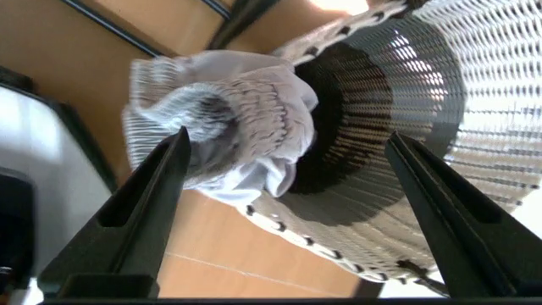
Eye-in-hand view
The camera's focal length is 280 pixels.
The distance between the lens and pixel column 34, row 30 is 48.0 cm.
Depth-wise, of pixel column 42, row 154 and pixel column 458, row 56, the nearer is pixel column 42, row 154.
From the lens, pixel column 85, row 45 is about 51.3 cm away.
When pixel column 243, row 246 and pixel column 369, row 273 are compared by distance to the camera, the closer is pixel column 369, row 273.
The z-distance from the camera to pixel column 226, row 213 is 68.0 cm.
